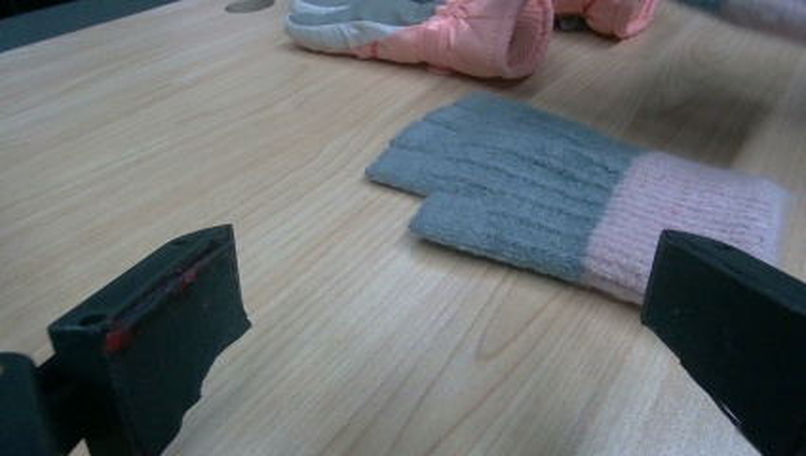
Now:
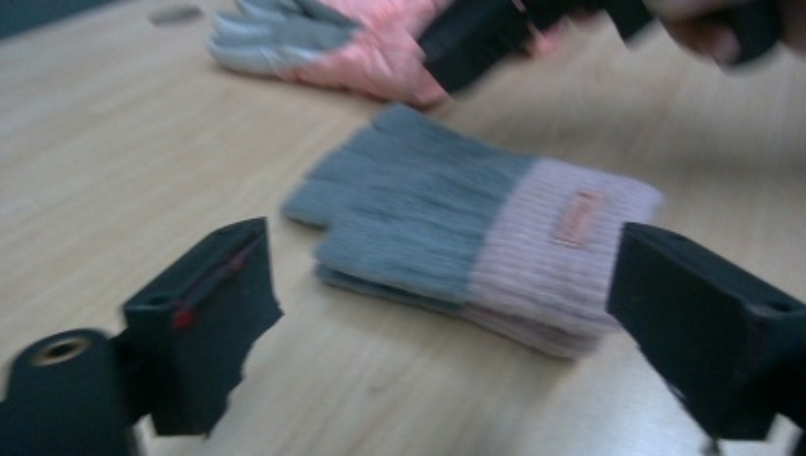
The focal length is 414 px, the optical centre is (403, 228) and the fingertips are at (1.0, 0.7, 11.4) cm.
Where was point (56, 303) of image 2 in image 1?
[136, 251]
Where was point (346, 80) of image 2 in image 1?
[427, 55]
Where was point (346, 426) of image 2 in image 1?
[453, 395]
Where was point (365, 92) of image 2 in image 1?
[447, 67]
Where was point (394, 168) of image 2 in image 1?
[481, 143]
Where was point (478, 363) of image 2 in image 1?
[601, 335]
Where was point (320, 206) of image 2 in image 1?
[405, 172]
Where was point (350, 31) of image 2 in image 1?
[434, 5]
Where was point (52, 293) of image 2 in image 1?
[134, 242]
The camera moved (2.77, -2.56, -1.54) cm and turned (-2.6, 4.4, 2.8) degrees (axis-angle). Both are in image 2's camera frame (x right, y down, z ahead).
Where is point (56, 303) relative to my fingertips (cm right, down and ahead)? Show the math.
Same point in image 1: (136, 251)
Lens distortion: small
With the camera's turn undone = (136, 251) rotated by (2.6, -4.4, -2.8) degrees = (90, 247)
Parallax in y = 247 − 303 = -56 px
Pixels from centre = 247 − 228 = 19 px
Depth = (focal length × move down − pixels from centre × move ahead) ÷ parallax = (414 × (-2.56) − 19 × (-1.54)) ÷ (-56) = (-1059.84 − (-29.26)) ÷ (-56) = -1030.58 ÷ (-56) = 18.4 cm
Right of the camera ≈ -15.6 cm
Down from the camera ≈ 3.3 cm
From the fingertips = (right, down, depth) − fingertips = (-15.6, 3.3, 18.4) − (1.0, 0.7, 11.4) = (-16.6, 2.6, 7.0) cm
Is that point where the fingertips would close? no
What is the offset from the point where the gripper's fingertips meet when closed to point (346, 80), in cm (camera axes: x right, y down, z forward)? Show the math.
Same point in image 1: (427, 55)
Lens distortion: small
With the camera's turn undone = (427, 55) rotated by (2.6, -4.4, -2.8) degrees = (386, 32)
Parallax in y = 32 − 80 = -48 px
Pixels from centre = 32 − 228 = -196 px
Depth = (focal length × move down − pixels from centre × move ahead) ÷ parallax = (414 × (-2.56) − (-196) × (-1.54)) ÷ (-48) = (-1059.84 − 301.84) ÷ (-48) = -1361.68 ÷ (-48) = 28.4 cm
Right of the camera = (x − centre x) × depth ÷ focal length = (346 − 403) × 28.4 ÷ 414 = -3.9 cm
Down from the camera = (y − centre y) × depth ÷ focal length = (80 − 228) × 28.4 ÷ 414 = -10.2 cm
From the fingertips = (right, down, depth) − fingertips = (-3.9, -10.2, 28.4) − (1.0, 0.7, 11.4) = (-4.9, -10.9, 17.0) cm
Is that point where the fingertips would close? no
